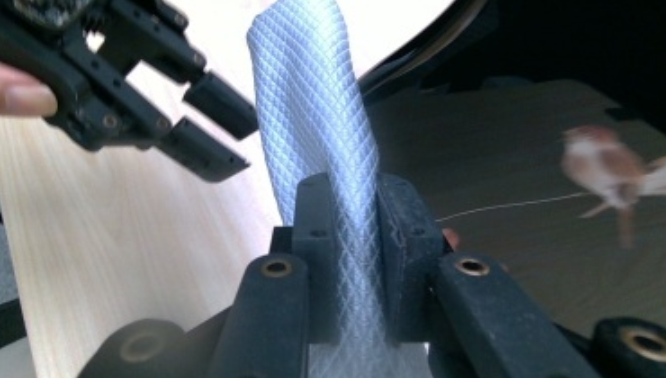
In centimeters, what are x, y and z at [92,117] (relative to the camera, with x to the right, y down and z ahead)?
(-8.8, -2.6, 13.8)

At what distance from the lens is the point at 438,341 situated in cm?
7.3

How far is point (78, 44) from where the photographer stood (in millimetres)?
142

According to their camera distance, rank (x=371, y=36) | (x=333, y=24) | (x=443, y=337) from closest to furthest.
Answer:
(x=443, y=337)
(x=333, y=24)
(x=371, y=36)

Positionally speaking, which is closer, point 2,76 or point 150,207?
point 2,76

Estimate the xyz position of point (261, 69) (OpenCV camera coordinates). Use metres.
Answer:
(-0.022, -0.036, 0.117)

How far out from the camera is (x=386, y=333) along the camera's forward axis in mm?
84

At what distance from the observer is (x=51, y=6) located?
133 mm

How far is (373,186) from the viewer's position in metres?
0.093

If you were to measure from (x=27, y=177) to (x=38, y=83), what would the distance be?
0.684 feet

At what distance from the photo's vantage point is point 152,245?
26.9cm

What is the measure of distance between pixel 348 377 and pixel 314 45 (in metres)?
0.080

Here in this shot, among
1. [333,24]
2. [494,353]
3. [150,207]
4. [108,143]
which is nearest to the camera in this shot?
[494,353]

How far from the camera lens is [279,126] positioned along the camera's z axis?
0.113 meters

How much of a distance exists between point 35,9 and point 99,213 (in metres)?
0.182

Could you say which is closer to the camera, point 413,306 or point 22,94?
point 413,306

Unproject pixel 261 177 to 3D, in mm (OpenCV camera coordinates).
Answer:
(-54, -9, 294)

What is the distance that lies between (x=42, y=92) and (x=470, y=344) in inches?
5.95

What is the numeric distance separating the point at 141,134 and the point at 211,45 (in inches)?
9.09

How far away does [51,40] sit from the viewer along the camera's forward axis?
0.443ft

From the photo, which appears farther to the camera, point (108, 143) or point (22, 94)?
point (108, 143)

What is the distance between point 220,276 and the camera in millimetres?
261

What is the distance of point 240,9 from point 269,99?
0.310m
